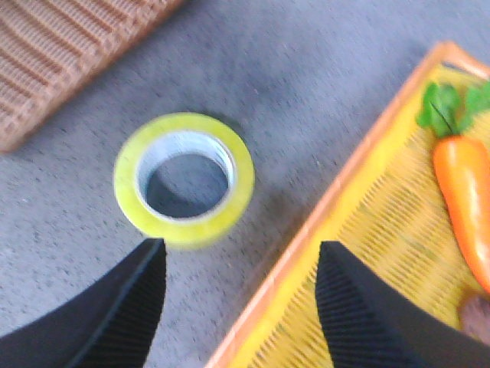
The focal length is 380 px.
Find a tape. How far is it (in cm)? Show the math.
Location: (171, 136)
Edges: (136, 227), (232, 131)
Size in the image = √((232 − 136)² + (227 − 131)²) = 136 px
Actual size ≈ 11.0 cm
Distance from the camera = focal length × actual size ÷ size in the image = 380 × 11.0 ÷ 136 = 30.7 cm
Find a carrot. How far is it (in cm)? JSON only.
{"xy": [460, 156], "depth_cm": 33.3}
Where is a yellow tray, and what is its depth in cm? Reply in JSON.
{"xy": [381, 207], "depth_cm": 35.2}
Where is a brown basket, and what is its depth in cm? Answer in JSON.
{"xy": [57, 42], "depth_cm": 34.9}
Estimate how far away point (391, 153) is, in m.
0.353
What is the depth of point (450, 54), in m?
0.344
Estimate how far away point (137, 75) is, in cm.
36.8
